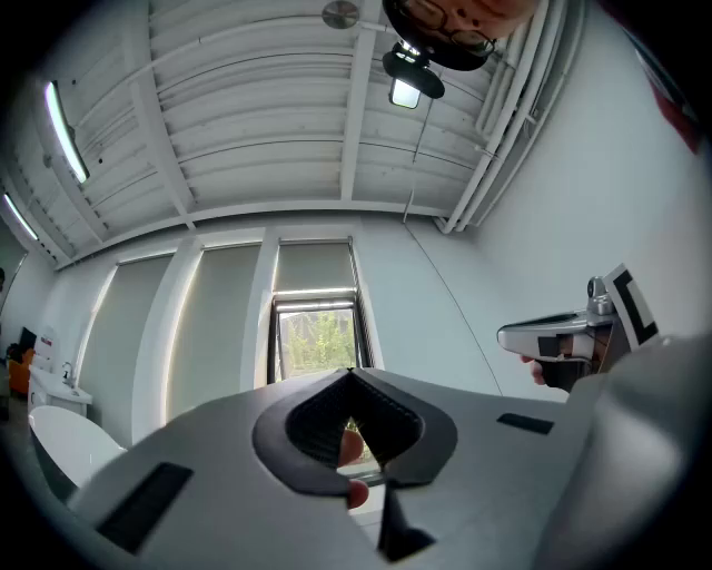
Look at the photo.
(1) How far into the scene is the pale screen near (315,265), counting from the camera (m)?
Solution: 1.53
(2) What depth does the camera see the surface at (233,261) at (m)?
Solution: 1.42
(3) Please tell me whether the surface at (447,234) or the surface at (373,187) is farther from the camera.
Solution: surface at (447,234)
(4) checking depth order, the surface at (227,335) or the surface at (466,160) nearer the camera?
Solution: surface at (227,335)
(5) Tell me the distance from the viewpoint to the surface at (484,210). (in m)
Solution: 1.59
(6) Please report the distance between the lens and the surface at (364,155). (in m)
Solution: 1.30
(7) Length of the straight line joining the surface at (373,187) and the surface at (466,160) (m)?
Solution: 1.10
